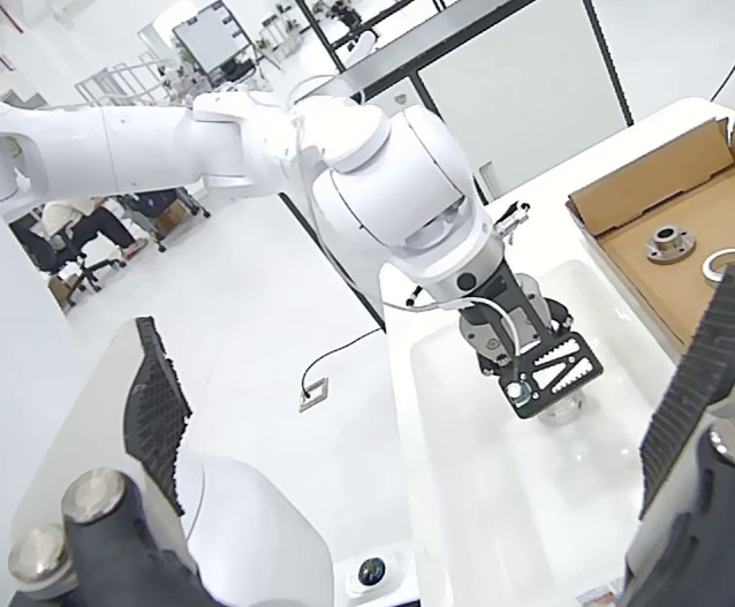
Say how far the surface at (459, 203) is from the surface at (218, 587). 0.356 m.
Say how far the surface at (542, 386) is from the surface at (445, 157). 0.173 m.
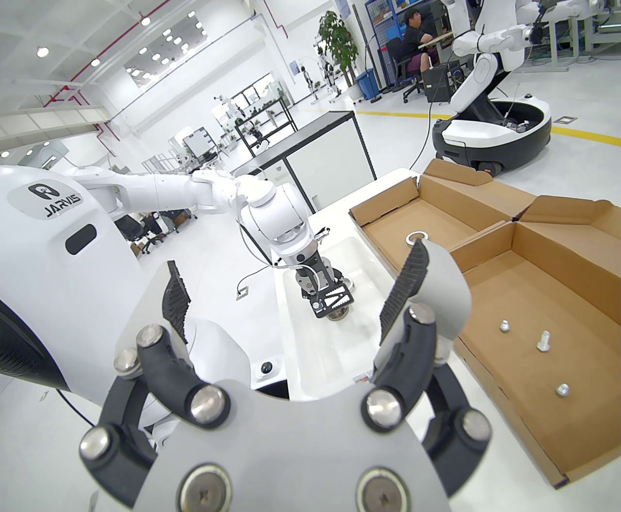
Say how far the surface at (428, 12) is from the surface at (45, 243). 5.204 m.
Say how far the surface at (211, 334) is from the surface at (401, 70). 5.160 m.
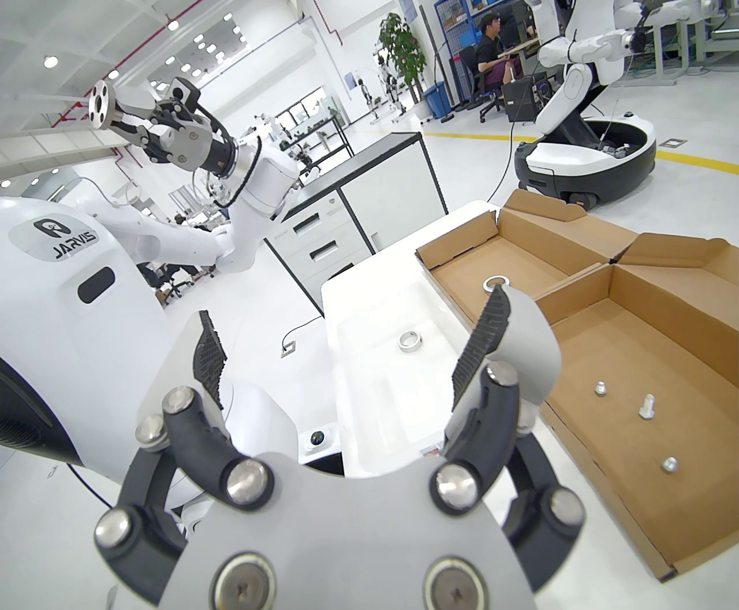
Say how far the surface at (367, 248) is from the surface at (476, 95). 4.431 m.
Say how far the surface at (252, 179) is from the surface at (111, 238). 0.227 m.
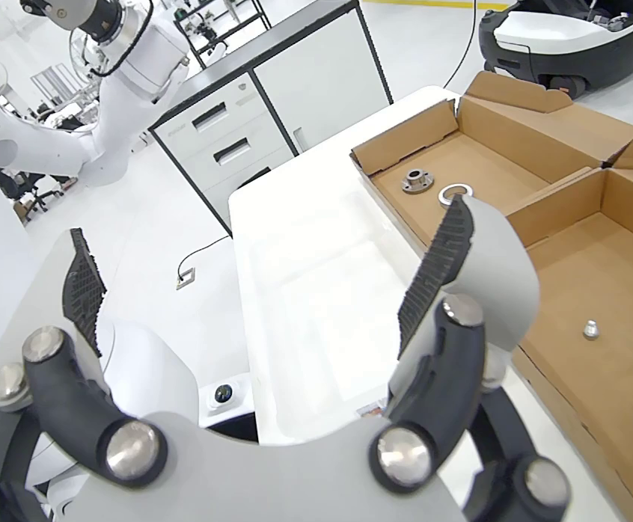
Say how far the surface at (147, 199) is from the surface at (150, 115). 3.201 m.
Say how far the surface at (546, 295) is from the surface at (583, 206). 0.131 m.
